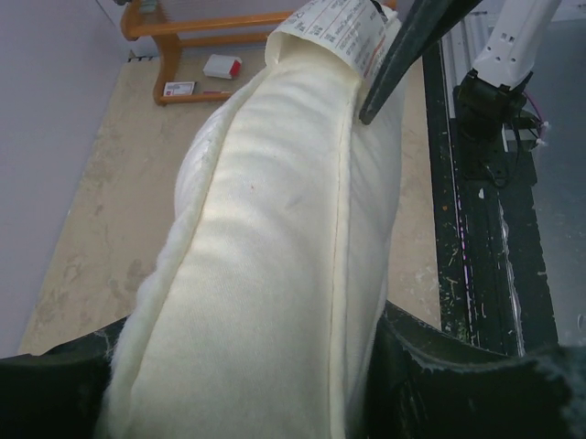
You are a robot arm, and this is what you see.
**Using depth, how far is pixel (482, 77) from the pillow @ (275, 256), in cm? Tell me briefly.**
About 54.0 cm apart.

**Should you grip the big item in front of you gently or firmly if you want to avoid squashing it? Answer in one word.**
Gently

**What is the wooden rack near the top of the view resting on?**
The wooden rack is on the beige, stone-patterned surface.

**Need the camera-distance difference: pixel (527, 89) minus pixel (193, 190). Answer in cm. Tell me briefly.**
Close to 56.1 cm.

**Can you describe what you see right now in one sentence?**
A large, soft, cream-white cushion-like object with a printed label fills the middle of the view near dark gripper fingers, with a beige surface, a wooden rack and part of a white robot arm behind it.

